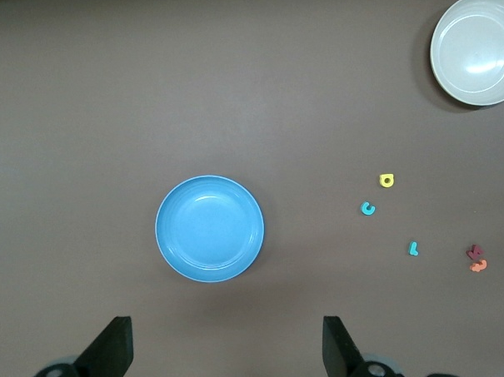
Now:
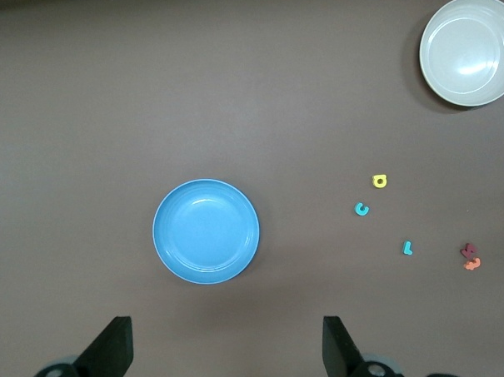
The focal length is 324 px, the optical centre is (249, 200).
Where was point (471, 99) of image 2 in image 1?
[482, 98]
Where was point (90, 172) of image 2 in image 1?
[92, 167]
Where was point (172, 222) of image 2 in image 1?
[175, 219]
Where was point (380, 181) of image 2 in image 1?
[387, 180]
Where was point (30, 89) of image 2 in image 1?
[31, 80]
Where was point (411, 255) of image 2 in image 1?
[416, 255]
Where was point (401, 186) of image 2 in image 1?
[408, 185]
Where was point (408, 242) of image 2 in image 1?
[414, 243]
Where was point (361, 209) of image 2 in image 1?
[368, 208]
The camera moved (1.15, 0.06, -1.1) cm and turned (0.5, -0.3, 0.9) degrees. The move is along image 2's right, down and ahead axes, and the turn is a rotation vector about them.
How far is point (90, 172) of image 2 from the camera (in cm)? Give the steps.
Same point in image 1: (92, 167)
Lens distortion: small
Corrected for the turn = (92, 167) rotated by (-0.5, 0.3, -0.9) degrees = (94, 172)
Shift in x = 94 - 90 = 4 px, too small to triangulate
Depth ≈ 60.9 cm
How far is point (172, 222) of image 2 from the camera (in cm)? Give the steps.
Same point in image 1: (175, 219)
Lens distortion: small
Corrected for the turn = (175, 219) rotated by (-0.5, 0.3, -0.9) degrees = (177, 223)
Shift in x = 177 - 172 = 5 px, too small to triangulate
Depth ≈ 61.3 cm
